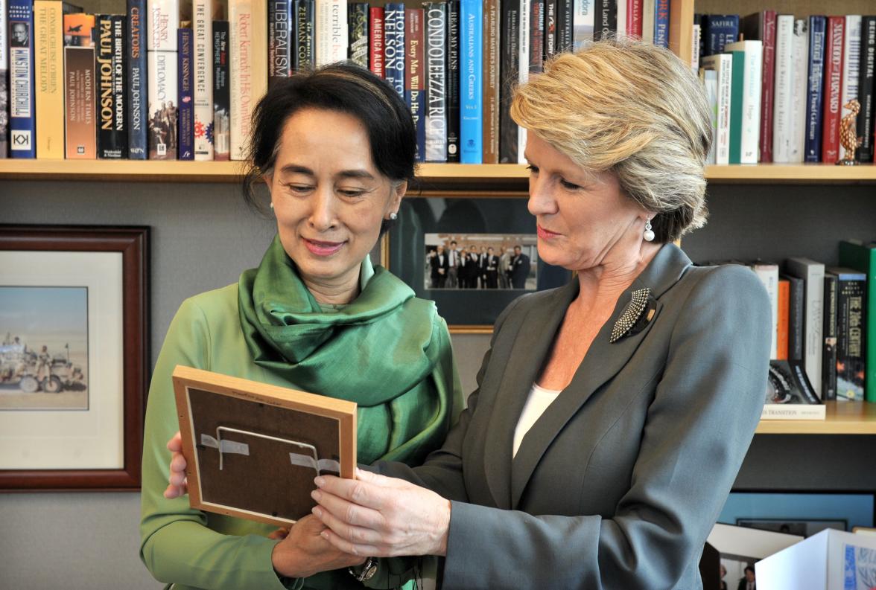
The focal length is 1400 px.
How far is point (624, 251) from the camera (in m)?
1.62
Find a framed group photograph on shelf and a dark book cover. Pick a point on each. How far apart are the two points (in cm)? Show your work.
Framed group photograph on shelf: pixel (468, 256), depth ≈ 220.3 cm
Dark book cover: pixel (816, 88), depth ≈ 204.0 cm
Offset in the image plane ≈ 55.6 cm
Depth offset = 220.3 - 204.0 = 16.3 cm
Straight-line distance = √(offset in the image plane² + depth offset²) = √(55.6² + 16.3²) = 57.9 cm
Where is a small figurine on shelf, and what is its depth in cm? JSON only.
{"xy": [850, 133], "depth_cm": 202.0}
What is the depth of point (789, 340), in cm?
208.9
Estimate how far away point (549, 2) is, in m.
1.98
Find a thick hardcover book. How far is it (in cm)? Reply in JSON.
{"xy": [416, 74], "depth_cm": 198.5}
